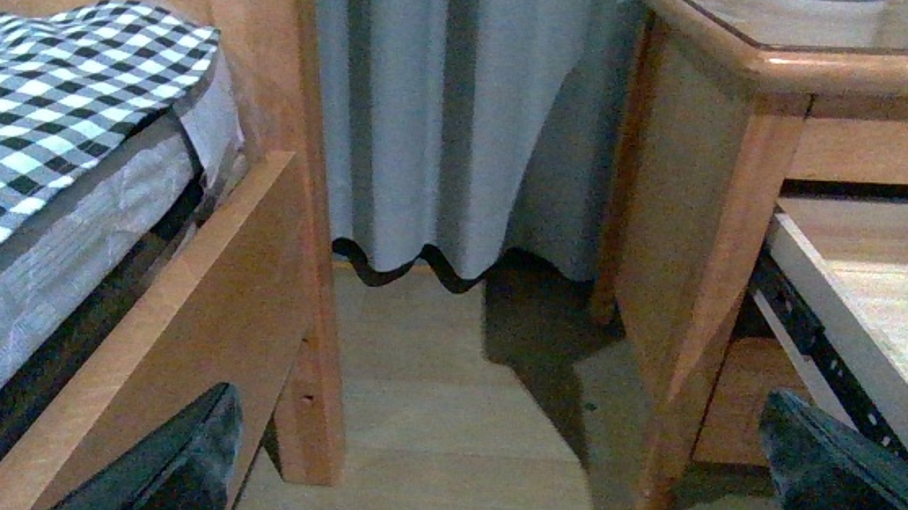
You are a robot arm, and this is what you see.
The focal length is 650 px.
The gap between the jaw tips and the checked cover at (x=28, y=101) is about 0.30 m.
